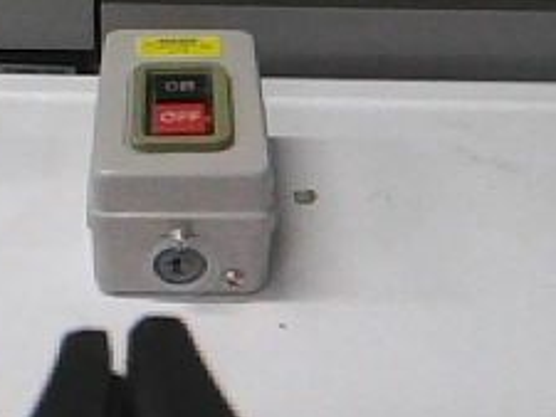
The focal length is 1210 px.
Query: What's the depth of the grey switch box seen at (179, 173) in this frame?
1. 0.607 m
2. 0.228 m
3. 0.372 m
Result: 3
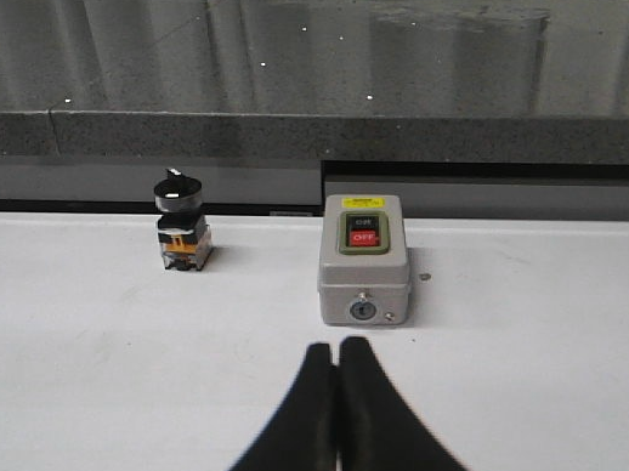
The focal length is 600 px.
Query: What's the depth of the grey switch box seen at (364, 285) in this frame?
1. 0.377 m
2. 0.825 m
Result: 1
